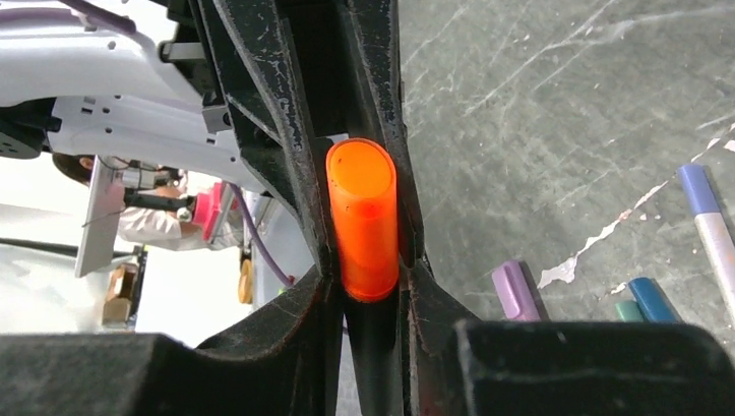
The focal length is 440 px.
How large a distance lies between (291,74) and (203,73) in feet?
0.578

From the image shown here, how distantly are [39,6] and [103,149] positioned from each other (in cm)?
14.3

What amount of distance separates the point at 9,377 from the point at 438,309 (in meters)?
0.070

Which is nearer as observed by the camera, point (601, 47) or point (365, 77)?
point (365, 77)

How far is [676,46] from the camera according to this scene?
263 millimetres

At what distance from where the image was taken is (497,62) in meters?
0.413

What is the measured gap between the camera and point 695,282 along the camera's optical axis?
0.230 metres

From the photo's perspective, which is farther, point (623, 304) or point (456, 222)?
point (456, 222)

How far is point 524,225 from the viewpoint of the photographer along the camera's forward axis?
0.347 metres

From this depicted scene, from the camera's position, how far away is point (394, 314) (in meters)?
0.123

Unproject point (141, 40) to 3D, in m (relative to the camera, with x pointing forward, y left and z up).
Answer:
(0.277, 0.139, 0.104)

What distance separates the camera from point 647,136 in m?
0.270

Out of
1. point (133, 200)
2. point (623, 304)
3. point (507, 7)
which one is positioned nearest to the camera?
point (623, 304)

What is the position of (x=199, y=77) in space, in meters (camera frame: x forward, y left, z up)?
(0.275, 0.103, 0.080)

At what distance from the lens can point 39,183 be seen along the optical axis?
3155 mm

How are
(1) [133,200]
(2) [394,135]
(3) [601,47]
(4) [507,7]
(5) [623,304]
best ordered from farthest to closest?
1. (1) [133,200]
2. (4) [507,7]
3. (3) [601,47]
4. (5) [623,304]
5. (2) [394,135]

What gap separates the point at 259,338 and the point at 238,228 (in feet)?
4.874

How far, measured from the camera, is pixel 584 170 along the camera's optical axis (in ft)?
1.007

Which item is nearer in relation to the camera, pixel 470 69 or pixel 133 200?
pixel 470 69

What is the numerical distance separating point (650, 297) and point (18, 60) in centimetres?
42.0

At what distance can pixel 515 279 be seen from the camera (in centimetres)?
33.0

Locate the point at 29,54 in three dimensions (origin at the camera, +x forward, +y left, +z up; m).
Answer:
(0.293, 0.218, 0.099)

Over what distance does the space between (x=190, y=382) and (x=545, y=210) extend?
0.327 metres
